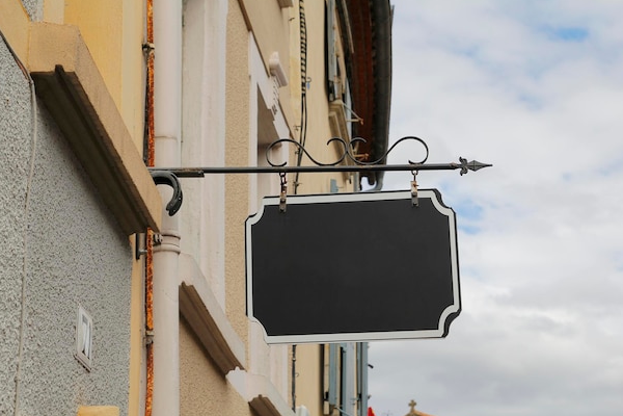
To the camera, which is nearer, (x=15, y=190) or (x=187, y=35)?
(x=15, y=190)

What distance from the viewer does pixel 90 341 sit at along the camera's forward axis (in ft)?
15.6

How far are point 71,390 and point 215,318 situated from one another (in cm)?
257

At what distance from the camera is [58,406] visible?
4385 millimetres

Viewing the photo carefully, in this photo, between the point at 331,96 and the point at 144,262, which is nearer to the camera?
the point at 144,262

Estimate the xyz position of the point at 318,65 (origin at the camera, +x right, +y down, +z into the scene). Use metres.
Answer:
(0.07, -1.41, 16.30)

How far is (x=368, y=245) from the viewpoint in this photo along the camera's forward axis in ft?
19.4

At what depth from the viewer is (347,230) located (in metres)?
5.93

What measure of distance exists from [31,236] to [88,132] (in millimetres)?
528

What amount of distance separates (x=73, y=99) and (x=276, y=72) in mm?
6366

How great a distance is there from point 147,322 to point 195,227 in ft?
5.76

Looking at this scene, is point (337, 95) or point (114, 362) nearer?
point (114, 362)

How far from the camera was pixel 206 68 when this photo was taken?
314 inches

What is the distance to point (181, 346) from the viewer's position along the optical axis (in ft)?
21.6

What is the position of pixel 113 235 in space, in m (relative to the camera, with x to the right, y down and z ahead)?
(-0.62, 0.09, 5.17)

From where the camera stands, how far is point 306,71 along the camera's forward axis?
47.0 ft

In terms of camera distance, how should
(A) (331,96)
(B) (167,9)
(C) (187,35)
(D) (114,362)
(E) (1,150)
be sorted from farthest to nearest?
(A) (331,96)
(C) (187,35)
(B) (167,9)
(D) (114,362)
(E) (1,150)

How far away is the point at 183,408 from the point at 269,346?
151 inches

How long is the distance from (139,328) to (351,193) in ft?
2.96

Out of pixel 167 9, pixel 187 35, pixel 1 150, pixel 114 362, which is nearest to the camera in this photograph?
pixel 1 150

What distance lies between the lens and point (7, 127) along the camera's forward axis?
3.93 m

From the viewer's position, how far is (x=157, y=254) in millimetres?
5950

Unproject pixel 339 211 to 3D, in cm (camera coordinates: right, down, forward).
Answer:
(10, 1, 595)
